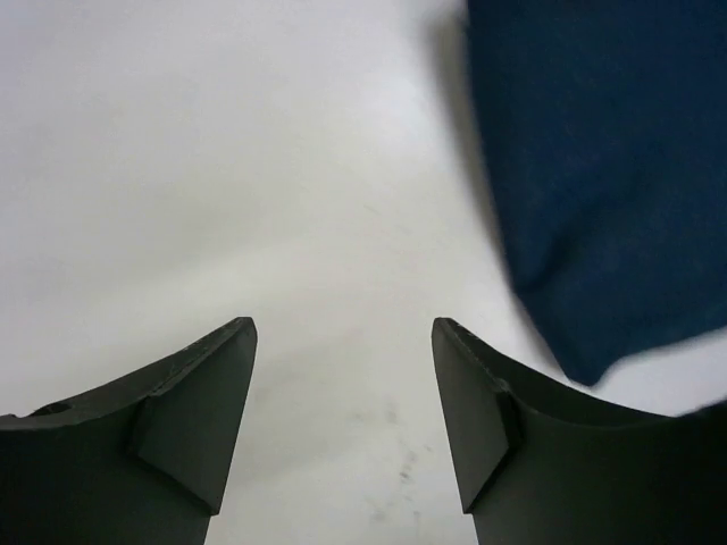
1. What's the as-the-crow-flies distance from the spot at (76, 74) to the trousers at (602, 170)? Answer in a sentence.
The real-world distance between the spot at (76, 74) and the trousers at (602, 170) is approximately 13.7 in.
2. which of the spot at (78, 422) and the spot at (318, 477) does the camera see from farther away
Answer in a sentence.
As for the spot at (78, 422) and the spot at (318, 477), the farther away is the spot at (318, 477).
3. Depth reading at the trousers at (602, 170)? Answer in a sentence.
The range from the camera to the trousers at (602, 170) is 11.5 in.
4. In this picture, how far from the camera is the spot at (385, 424)? Answer in a sentence.
From the lens, the spot at (385, 424) is about 12.6 in away.
